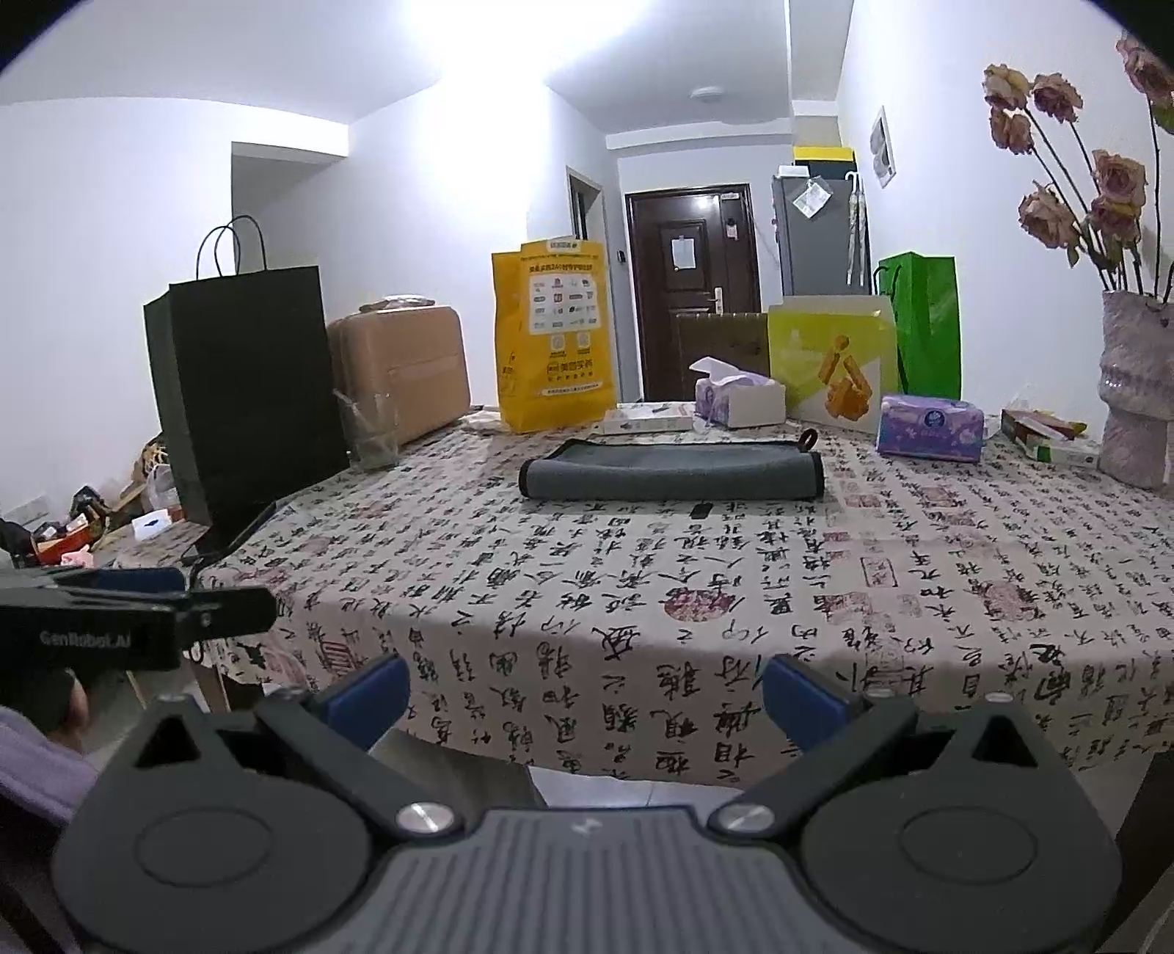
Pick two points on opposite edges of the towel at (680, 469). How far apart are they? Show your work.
Actual size: about 29.5 cm
Endpoints: (518, 475), (823, 464)
Size in the image = sqrt((823 - 518)^2 + (475 - 464)^2) = 305 px
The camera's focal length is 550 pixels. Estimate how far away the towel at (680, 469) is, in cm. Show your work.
Depth = focal length * actual size / size in the image = 550 * 29.5 / 305 = 53.2 cm
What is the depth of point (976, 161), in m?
0.916
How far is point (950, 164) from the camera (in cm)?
111.0
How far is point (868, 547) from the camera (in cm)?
37.7
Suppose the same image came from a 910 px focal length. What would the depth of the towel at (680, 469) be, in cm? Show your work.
Depth = focal length * actual size / size in the image = 910 * 29.5 / 305 = 88.0 cm
